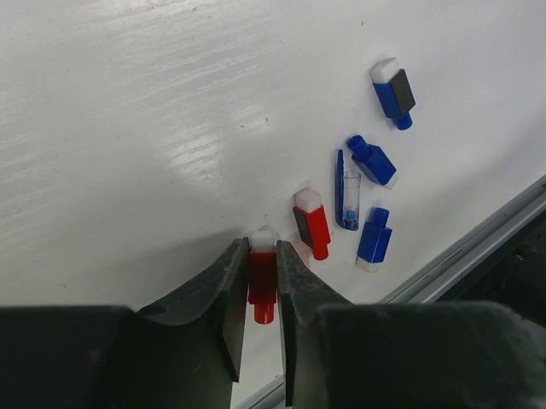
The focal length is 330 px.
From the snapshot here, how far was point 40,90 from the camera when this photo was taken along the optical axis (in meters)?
0.105

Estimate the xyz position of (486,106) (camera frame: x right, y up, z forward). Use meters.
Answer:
(0.150, 0.073, 0.235)

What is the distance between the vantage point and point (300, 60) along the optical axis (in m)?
0.148

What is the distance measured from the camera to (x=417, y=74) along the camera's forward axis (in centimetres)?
18.9

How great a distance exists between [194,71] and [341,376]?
0.124 m

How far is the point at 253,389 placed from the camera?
0.207 m

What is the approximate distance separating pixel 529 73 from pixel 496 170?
0.247 ft

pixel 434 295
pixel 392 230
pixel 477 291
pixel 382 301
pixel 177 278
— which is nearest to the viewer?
pixel 177 278

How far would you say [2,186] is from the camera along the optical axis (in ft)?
0.353

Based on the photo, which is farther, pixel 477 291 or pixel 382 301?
pixel 477 291

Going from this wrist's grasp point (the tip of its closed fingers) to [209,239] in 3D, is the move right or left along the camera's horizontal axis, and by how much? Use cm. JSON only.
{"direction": "left", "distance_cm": 2.5}

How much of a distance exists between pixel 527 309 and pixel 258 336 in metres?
0.262

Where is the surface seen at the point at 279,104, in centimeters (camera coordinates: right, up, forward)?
(0.2, 4.7, 15.0)

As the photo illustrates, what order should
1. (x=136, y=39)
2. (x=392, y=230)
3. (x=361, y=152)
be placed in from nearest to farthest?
1. (x=136, y=39)
2. (x=361, y=152)
3. (x=392, y=230)

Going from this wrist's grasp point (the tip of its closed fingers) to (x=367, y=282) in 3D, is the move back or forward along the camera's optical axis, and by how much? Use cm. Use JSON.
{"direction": "forward", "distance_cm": 8.0}

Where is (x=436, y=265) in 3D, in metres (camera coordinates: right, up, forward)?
(0.132, -0.046, 0.272)

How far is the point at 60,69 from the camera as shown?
105 mm

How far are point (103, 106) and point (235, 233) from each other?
7.7cm

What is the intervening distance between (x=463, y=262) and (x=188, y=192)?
260 mm

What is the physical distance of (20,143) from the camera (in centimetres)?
10.6

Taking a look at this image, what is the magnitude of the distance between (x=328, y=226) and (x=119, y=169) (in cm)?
11.4

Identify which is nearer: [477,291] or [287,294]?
[287,294]

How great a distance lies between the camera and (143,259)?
14.1cm

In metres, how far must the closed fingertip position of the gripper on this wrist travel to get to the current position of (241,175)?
0.033

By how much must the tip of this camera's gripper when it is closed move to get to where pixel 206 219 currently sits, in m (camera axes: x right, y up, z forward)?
(-0.025, 0.012, 0.001)

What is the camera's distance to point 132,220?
0.133 meters

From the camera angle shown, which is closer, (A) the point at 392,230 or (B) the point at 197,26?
(B) the point at 197,26
